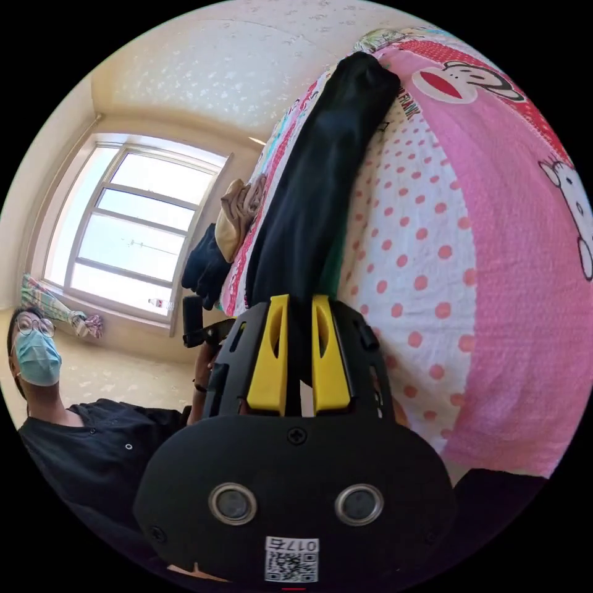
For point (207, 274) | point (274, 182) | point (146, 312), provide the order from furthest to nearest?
1. point (146, 312)
2. point (207, 274)
3. point (274, 182)

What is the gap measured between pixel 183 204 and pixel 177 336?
4.102 feet

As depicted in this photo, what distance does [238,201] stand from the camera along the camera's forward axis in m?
0.53

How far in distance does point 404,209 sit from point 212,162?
6.601 feet

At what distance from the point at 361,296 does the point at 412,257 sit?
0.04 metres

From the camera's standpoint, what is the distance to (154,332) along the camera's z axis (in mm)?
1182

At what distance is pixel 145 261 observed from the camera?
1232 millimetres

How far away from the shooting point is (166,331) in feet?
4.07

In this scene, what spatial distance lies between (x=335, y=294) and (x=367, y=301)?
0.03 m

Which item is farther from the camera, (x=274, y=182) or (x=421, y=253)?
(x=274, y=182)

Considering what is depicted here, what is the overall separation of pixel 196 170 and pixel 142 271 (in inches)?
45.66

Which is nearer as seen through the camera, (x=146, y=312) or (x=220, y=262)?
(x=220, y=262)

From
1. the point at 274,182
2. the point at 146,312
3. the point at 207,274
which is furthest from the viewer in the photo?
the point at 146,312

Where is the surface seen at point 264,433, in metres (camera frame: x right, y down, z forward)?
(-0.009, 0.041, 0.045)

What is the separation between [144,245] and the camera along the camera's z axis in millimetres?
1208

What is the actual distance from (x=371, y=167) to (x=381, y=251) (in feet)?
0.32

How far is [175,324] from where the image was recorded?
1.29m

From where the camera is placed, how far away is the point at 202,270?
636mm

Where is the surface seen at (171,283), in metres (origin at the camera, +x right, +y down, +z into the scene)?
(-1.127, -0.176, 1.356)

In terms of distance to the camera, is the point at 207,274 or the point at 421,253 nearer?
the point at 421,253

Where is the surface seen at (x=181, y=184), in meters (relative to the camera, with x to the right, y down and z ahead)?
(-1.141, -1.191, 1.290)

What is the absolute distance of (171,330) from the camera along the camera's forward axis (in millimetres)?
1259

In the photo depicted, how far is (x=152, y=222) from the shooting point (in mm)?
1217
